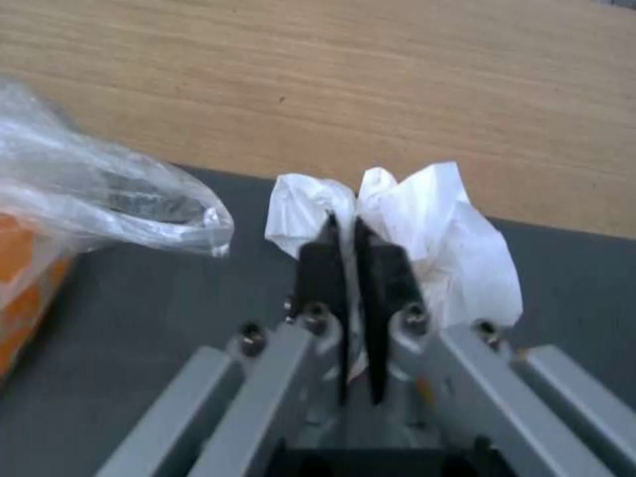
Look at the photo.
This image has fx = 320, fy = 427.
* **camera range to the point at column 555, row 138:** 207 mm
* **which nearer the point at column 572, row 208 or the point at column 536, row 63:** The point at column 572, row 208
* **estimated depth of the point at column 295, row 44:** 206 mm
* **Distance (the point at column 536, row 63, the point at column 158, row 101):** 273 mm
